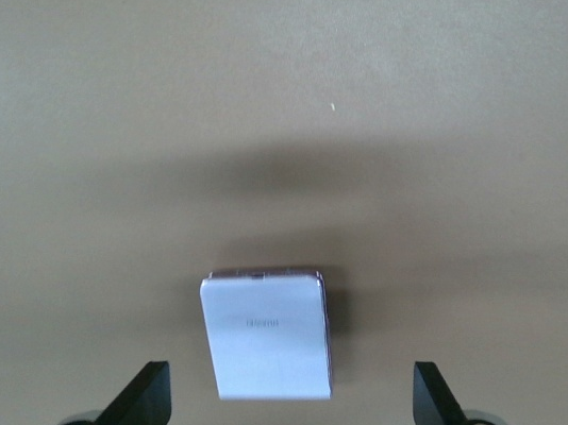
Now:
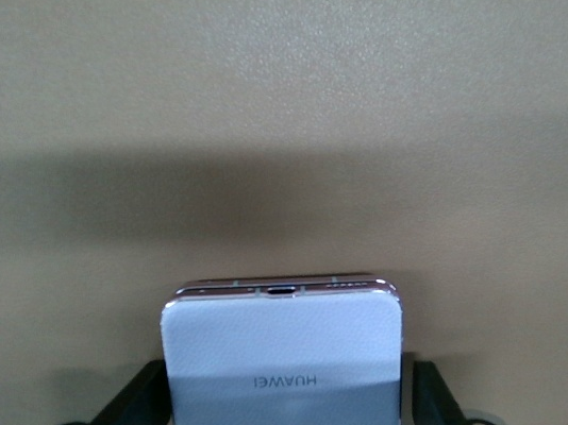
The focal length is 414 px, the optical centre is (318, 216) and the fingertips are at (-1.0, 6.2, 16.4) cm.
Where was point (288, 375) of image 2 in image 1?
[263, 319]
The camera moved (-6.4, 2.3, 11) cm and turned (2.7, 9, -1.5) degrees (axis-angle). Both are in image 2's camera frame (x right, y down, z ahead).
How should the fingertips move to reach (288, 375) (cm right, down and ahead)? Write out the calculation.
Match in image 1: (263, 319)
Lens distortion: small
Corrected for the turn = (263, 319) rotated by (-2.7, -9, 1.5) degrees = (191, 342)
Parallax in x = 191 - 288 = -97 px
Pixels from centre = 191 - 318 = -127 px
Depth = (focal length * move right - pixels from centre * move ahead) / parallax = (414 * (-6.4) - (-127) * 11) / (-97) = (-2649.6 - (-1397)) / (-97) = -1252.6 / (-97) = 12.9 cm
Right of the camera = (x - centre x) * depth / focal length = (288 - 318) * 12.9 / 414 = -0.9 cm
Down from the camera = (y - centre y) * depth / focal length = (375 - 216) * 12.9 / 414 = 5.0 cm
Offset = (right, down, depth) - fingertips = (-0.9, 5.0, 12.9) - (-1.0, 6.2, 16.4) = (0.1, -1.2, -3.5) cm
Would closing now pinch that exact spot? maybe
